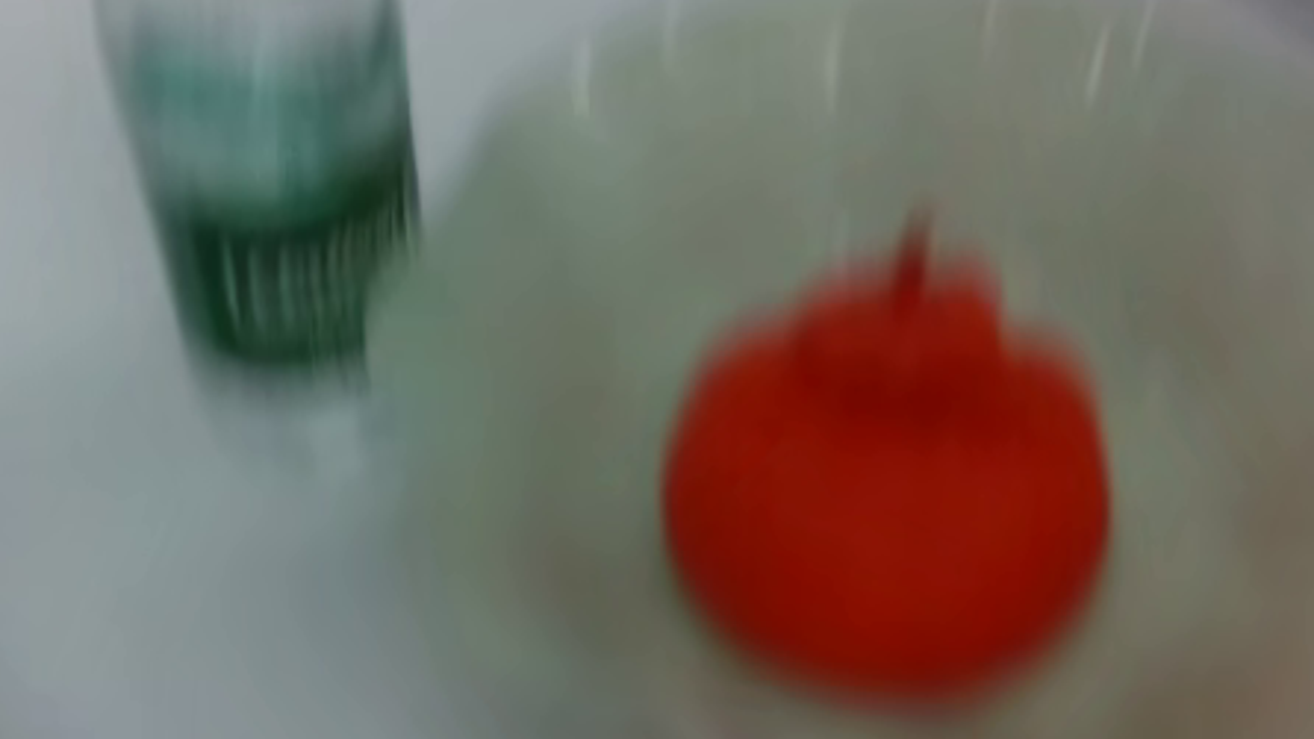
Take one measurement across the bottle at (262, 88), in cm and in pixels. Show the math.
Actual span ~ 5.7 cm
Edges: (123, 108), (406, 68)
Span in the image = sqrt((406 - 123)**2 + (108 - 68)**2) = 286 px
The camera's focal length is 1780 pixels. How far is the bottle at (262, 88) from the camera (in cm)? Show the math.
Depth = focal length * actual span / span in the image = 1780 * 5.7 / 286 = 35.5 cm
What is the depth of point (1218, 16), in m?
0.484
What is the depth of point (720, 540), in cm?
35.0
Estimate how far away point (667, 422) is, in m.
0.405
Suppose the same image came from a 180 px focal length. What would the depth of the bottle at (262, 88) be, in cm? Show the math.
Depth = focal length * actual span / span in the image = 180 * 5.7 / 286 = 3.6 cm
